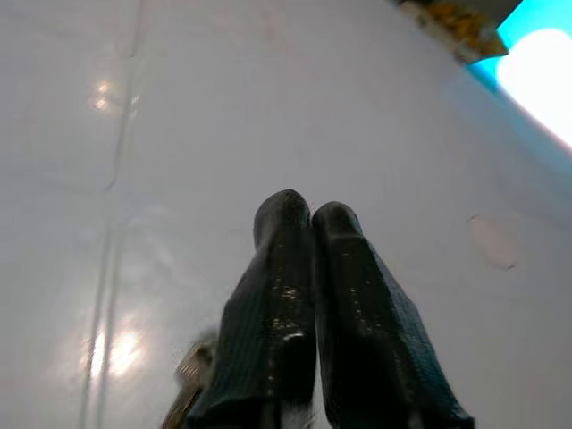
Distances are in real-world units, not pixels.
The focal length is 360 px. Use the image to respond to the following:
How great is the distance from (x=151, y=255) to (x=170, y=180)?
0.046 meters

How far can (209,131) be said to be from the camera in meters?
0.228

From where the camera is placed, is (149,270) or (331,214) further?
(149,270)

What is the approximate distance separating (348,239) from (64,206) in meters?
0.138

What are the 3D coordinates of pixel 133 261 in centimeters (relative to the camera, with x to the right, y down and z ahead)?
(-6.5, 2.3, 15.7)

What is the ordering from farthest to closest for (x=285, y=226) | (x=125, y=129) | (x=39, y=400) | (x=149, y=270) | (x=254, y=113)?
(x=254, y=113) → (x=125, y=129) → (x=149, y=270) → (x=39, y=400) → (x=285, y=226)

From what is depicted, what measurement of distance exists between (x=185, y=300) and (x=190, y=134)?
0.349ft

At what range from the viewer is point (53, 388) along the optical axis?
0.119 metres

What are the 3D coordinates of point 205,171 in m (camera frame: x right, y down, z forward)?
(-0.045, -0.021, 0.206)

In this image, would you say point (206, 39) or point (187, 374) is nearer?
point (187, 374)

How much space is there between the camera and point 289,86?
1.008ft

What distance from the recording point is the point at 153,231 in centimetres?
17.0

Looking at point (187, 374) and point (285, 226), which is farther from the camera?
point (187, 374)

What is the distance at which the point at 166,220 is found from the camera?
176 mm

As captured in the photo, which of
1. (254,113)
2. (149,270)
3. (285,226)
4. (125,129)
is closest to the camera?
(285,226)

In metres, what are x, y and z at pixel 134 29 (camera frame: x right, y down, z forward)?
(-0.107, -0.128, 0.260)

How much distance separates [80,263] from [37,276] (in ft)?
0.049

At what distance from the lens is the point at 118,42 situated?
0.243 metres

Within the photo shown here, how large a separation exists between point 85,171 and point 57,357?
86 mm

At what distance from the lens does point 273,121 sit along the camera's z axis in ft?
0.874

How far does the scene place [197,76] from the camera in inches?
10.19

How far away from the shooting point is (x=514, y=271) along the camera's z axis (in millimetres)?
286

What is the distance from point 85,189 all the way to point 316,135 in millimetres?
169
